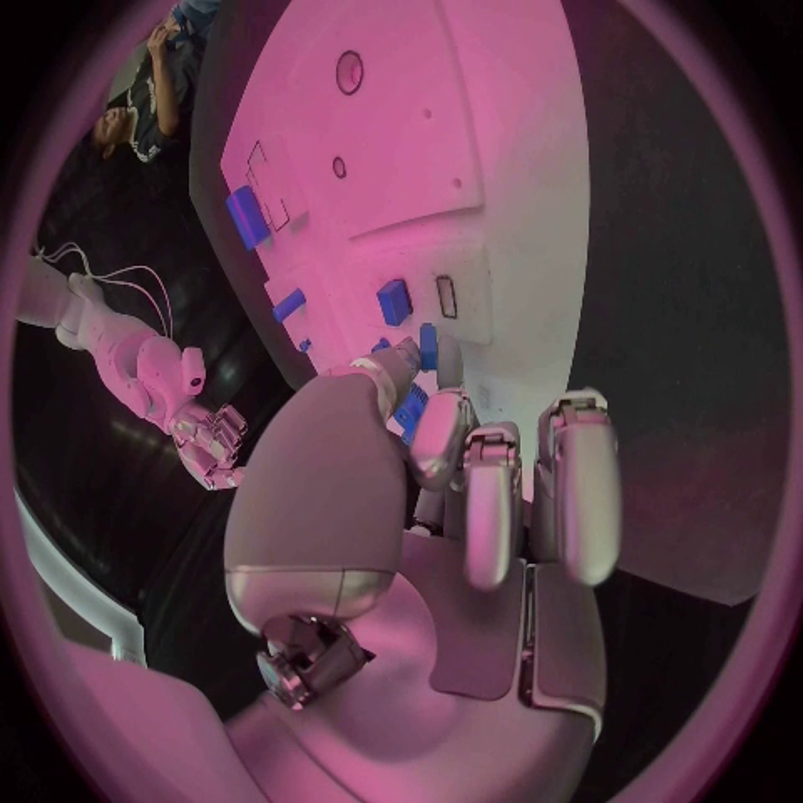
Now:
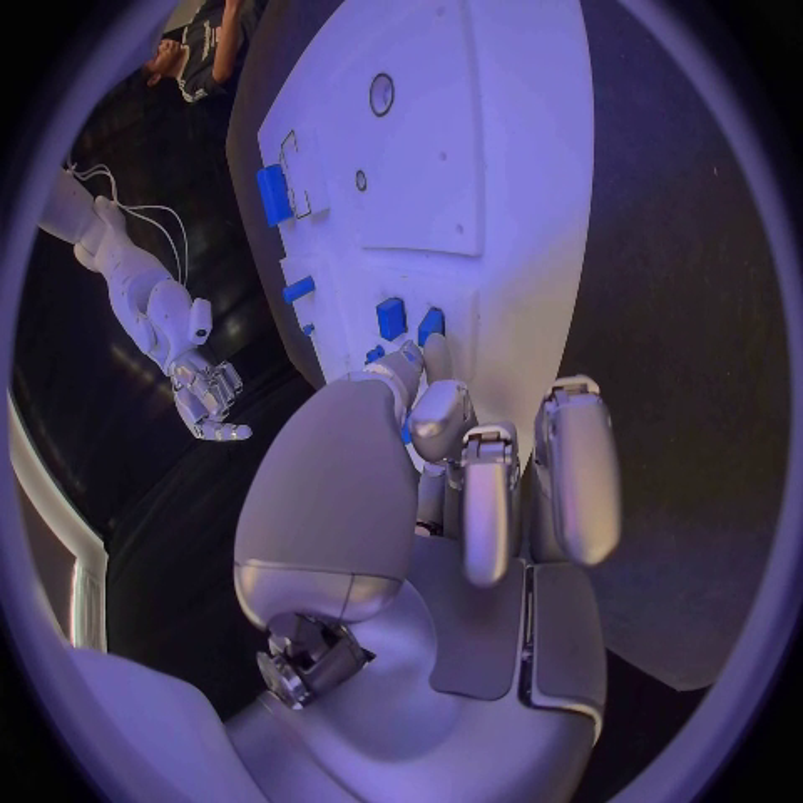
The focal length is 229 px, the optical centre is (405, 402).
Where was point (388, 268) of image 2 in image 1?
[383, 250]
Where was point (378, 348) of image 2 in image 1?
[383, 341]
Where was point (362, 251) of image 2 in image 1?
[350, 243]
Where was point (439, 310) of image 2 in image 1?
[446, 277]
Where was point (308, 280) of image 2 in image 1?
[297, 293]
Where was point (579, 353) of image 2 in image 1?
[600, 284]
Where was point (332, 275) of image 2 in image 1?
[321, 279]
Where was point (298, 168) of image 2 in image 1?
[269, 177]
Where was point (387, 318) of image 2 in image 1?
[391, 302]
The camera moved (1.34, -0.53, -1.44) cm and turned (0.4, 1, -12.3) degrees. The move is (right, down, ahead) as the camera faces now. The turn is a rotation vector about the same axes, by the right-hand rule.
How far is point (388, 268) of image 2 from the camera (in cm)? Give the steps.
Same point in image 1: (383, 250)
Lens distortion: too large to triangulate
Depth: about 17.0 cm
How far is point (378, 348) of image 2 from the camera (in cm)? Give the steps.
Same point in image 1: (383, 341)
Lens distortion: too large to triangulate
Depth: about 23.3 cm
